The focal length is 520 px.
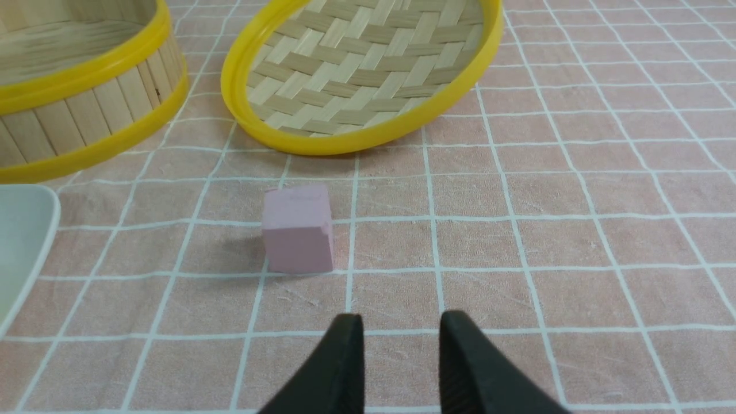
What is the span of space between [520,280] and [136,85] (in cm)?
29.7

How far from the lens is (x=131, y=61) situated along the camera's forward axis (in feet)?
1.204

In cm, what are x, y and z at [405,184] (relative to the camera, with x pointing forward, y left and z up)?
(34.3, -1.7, 2.1)

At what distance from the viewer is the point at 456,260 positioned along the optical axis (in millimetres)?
292

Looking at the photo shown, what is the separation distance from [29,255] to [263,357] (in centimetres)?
15.4

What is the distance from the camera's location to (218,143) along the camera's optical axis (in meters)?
0.385

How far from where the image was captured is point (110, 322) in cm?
27.0

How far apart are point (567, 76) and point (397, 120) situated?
0.618 ft

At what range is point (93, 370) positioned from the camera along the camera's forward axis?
250 mm

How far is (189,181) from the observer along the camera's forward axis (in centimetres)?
35.2

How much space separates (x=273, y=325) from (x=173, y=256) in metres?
0.082

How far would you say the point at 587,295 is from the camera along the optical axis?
27.3 centimetres

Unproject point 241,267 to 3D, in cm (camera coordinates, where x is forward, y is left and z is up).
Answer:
(29.4, 7.7, -2.9)

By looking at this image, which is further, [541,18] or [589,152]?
[541,18]

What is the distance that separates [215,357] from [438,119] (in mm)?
242

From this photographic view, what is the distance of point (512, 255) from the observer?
29.4cm

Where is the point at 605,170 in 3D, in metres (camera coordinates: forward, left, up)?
(0.349, -0.151, 0.031)

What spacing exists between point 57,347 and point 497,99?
34.2 centimetres

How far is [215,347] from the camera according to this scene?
0.841ft

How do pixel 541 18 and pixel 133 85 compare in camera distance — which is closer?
pixel 133 85

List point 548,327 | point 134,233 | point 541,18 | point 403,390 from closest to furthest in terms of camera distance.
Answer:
1. point 403,390
2. point 548,327
3. point 134,233
4. point 541,18

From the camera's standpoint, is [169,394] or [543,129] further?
[543,129]

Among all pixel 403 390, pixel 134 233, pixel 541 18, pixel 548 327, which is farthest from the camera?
pixel 541 18
